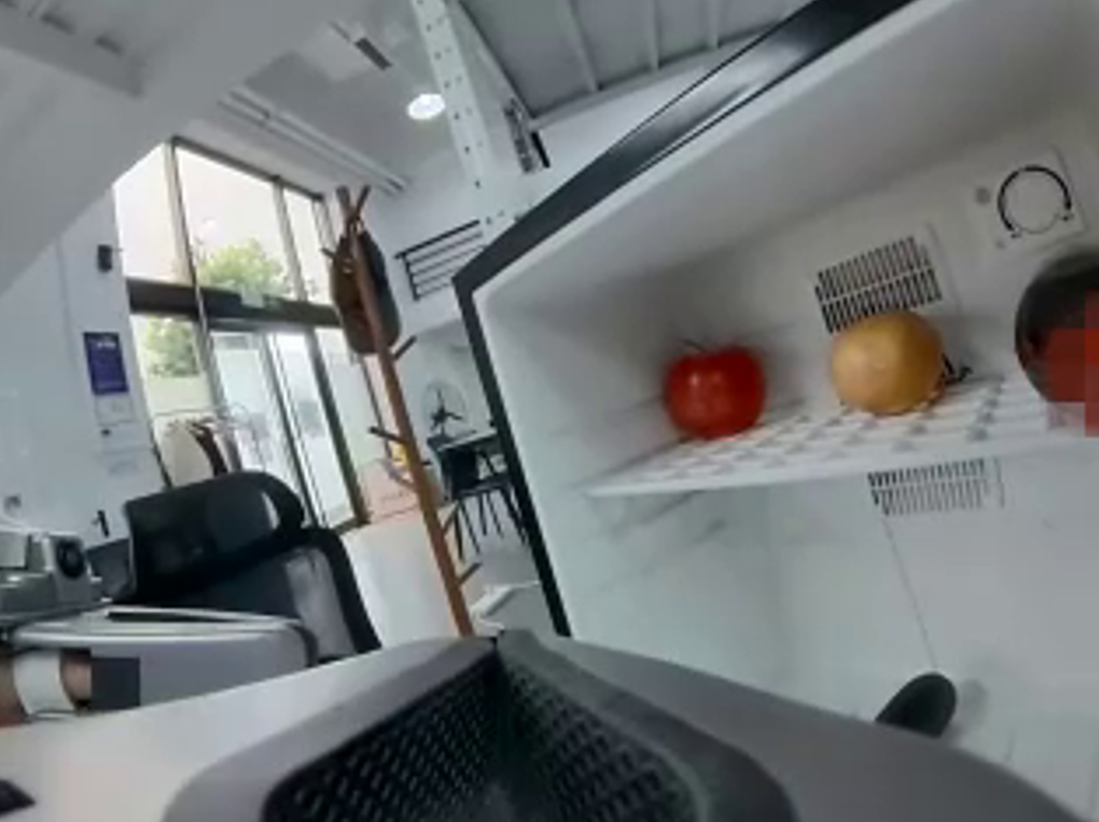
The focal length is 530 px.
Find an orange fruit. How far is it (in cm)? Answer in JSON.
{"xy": [887, 362], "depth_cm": 24.7}
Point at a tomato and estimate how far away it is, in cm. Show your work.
Pixel: (712, 390)
Edges: (663, 393), (764, 393)
Apparent span = 764 - 663 = 101 px
Actual span ≈ 7.8 cm
Distance = focal length * actual span / apparent span = 530 * 7.8 / 101 = 40.9 cm
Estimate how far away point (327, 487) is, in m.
5.093
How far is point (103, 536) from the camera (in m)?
2.642
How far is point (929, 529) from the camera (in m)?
0.317
